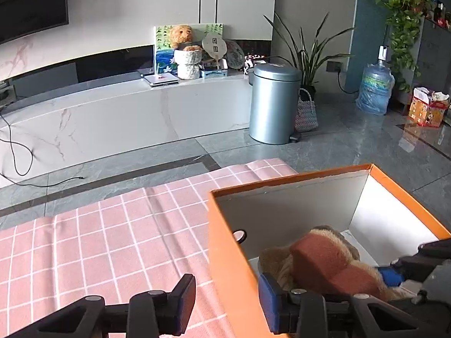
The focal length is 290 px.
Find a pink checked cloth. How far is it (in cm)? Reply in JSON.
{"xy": [74, 247], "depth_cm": 34.8}
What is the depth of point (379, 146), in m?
1.583
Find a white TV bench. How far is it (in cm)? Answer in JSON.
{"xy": [93, 121], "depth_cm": 118.6}
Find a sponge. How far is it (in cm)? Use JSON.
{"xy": [327, 263], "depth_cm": 22.4}
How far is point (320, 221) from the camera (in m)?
0.350
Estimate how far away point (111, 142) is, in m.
1.298
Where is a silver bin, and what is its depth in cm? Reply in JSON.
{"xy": [276, 103], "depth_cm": 134.4}
